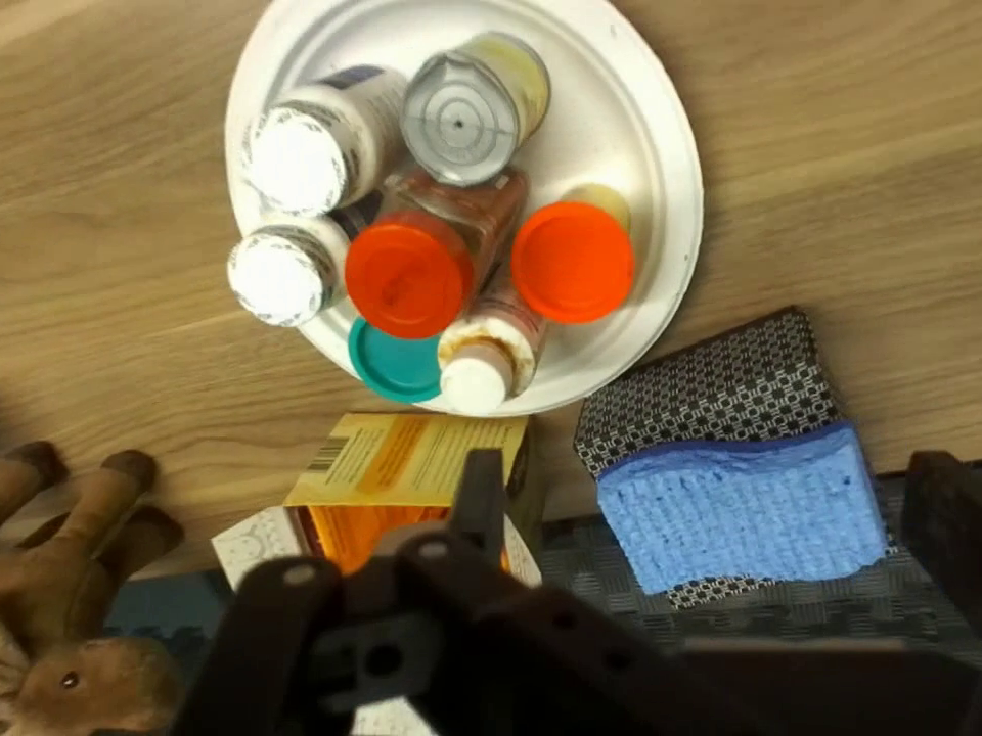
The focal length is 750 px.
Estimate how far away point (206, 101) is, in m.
0.352
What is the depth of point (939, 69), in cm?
29.7
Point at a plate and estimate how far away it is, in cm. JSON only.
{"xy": [613, 133], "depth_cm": 32.5}
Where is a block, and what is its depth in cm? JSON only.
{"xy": [713, 391], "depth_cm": 32.1}
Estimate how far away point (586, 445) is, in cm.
34.4
